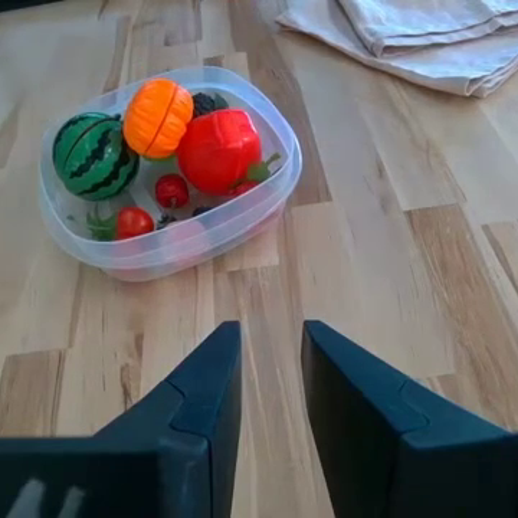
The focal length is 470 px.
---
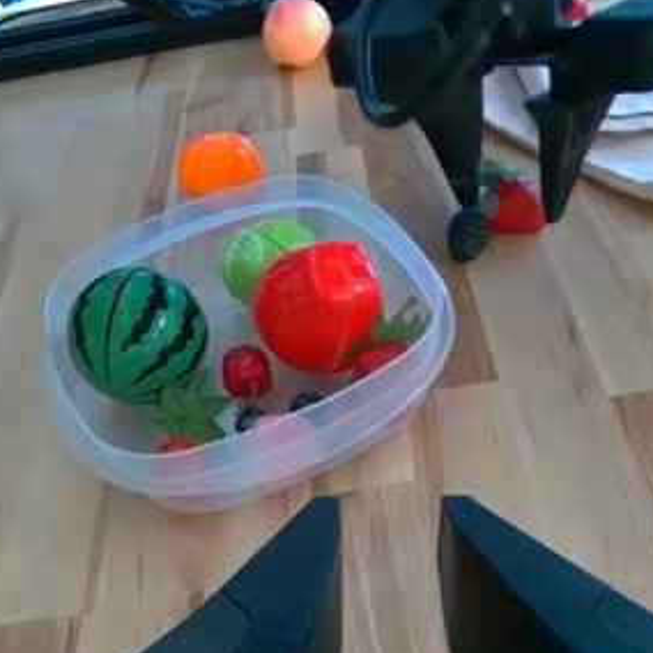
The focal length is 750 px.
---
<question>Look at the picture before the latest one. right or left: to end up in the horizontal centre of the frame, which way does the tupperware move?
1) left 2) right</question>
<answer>2) right</answer>
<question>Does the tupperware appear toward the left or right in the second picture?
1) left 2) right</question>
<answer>1) left</answer>
